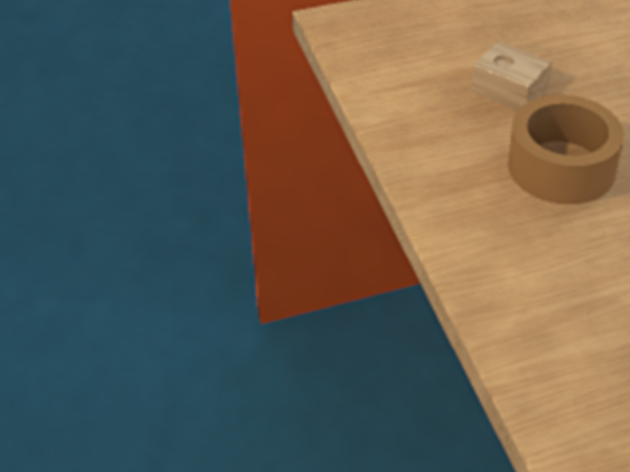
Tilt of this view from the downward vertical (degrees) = 45
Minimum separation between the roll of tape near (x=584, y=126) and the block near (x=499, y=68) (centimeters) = 3
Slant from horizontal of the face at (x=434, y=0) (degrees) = 0
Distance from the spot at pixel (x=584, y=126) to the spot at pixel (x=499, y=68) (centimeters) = 11
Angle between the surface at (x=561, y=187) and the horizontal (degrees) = 90
